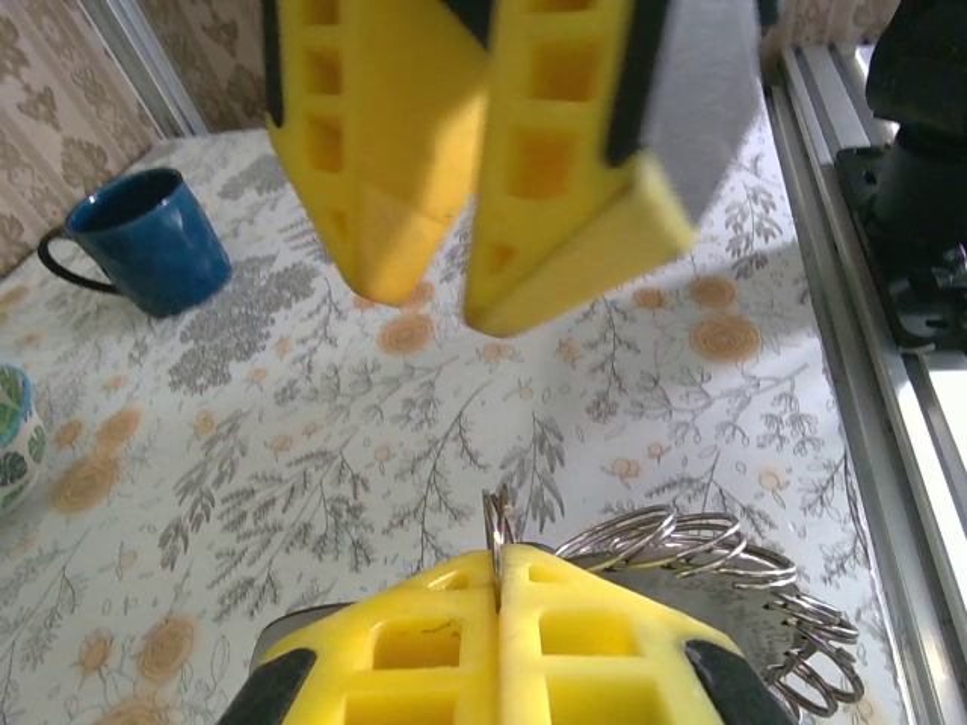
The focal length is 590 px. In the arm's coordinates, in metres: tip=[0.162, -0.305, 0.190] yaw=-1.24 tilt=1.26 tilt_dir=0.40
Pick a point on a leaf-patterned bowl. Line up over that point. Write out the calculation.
Leaf-patterned bowl: at (21, 426)
Going straight down, the gripper lands: below the image
Error right in the image: about -0.300 m
Error up in the image: about 0.172 m
Image right, in the arm's axes = (cos(yaw), sin(yaw)) = (cos(-1.24), sin(-1.24)) = (0.325, -0.946)
Image up, in the arm's axes = (-sin(yaw), cos(yaw)) = (0.946, 0.325)
Move = error right * image right + error up * image up = -0.300 * (0.325, -0.946) + 0.172 * (0.946, 0.325) = (0.065, 0.340) m
Goal = tip + move = (0.162, -0.305) + (0.065, 0.340) = (0.227, 0.035) m
Distance to move = sqrt(0.065^2 + 0.340^2) = 0.346 m
Lined up before moving (within 0.02 m)? 0.346 >= 0.02, so no
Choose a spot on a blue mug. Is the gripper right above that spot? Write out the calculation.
Blue mug: at (142, 225)
Going straight down, the gripper lands: below the image
Error right in the image: about -0.266 m
Error up in the image: about 0.318 m
Image right, in the arm's axes = (cos(yaw), sin(yaw)) = (cos(-1.24), sin(-1.24)) = (0.325, -0.946)
Image up, in the arm's axes = (-sin(yaw), cos(yaw)) = (0.946, 0.325)
Move = error right * image right + error up * image up = -0.266 * (0.325, -0.946) + 0.318 * (0.946, 0.325) = (0.214, 0.355) m
Goal = tip + move = (0.162, -0.305) + (0.214, 0.355) = (0.376, 0.050) m
Distance to move = sqrt(0.214^2 + 0.355^2) = 0.415 m
Lined up (within 0.02 m)? 0.415 >= 0.02, so no
